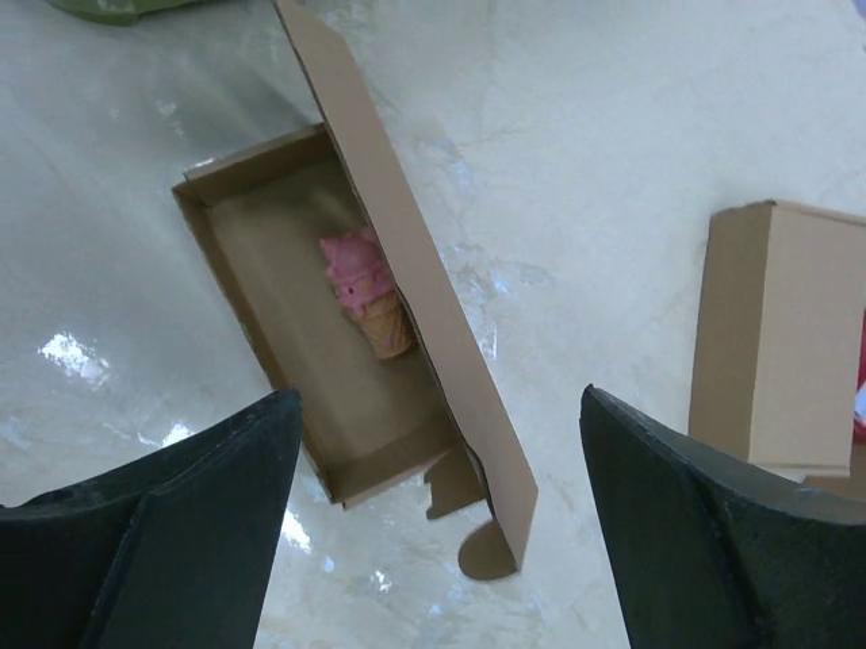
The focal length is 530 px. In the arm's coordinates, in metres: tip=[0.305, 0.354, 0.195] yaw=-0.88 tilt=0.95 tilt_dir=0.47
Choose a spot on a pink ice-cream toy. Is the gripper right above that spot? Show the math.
Pink ice-cream toy: at (359, 273)
Spot straight below the gripper: (434, 395)
Gap right in the picture ≈ -0.003 m
Gap up in the picture ≈ 0.056 m
Picture right, in the arm's axes = (cos(yaw), sin(yaw)) = (cos(-0.88), sin(-0.88)) = (0.637, -0.771)
Picture up, in the arm's axes = (-sin(yaw), cos(yaw)) = (0.771, 0.637)
Move = gap right × picture right + gap up × picture up = -0.003 × (0.637, -0.771) + 0.056 × (0.771, 0.637) = (0.041, 0.038) m
New position = tip + move = (0.305, 0.354) + (0.041, 0.038) = (0.346, 0.392) m
Distance to move = √(0.041² + 0.038²) = 0.056 m
Lined up (within 0.02 m)? 0.056 ≥ 0.02, so no
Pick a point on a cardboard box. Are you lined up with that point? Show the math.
Cardboard box: at (380, 418)
Spot straight below the gripper: (434, 395)
Gap right in the picture ≈ 0.016 m (as if seen from straight overhead; perspective puts the point's pixel left of the landing spot)
Gap up in the picture ≈ -0.026 m
Picture right, in the arm's axes = (cos(yaw), sin(yaw)) = (cos(-0.88), sin(-0.88)) = (0.637, -0.771)
Picture up, in the arm's axes = (-sin(yaw), cos(yaw)) = (0.771, 0.637)
Move = gap right × picture right + gap up × picture up = 0.016 × (0.637, -0.771) + (-0.026) × (0.771, 0.637) = (-0.010, -0.029) m
New position = tip + move = (0.305, 0.354) + (-0.010, -0.029) = (0.295, 0.325) m
Distance to move = √((-0.010)² + (-0.029)²) = 0.031 m
Lined up (within 0.02 m)? 0.031 ≥ 0.02, so no
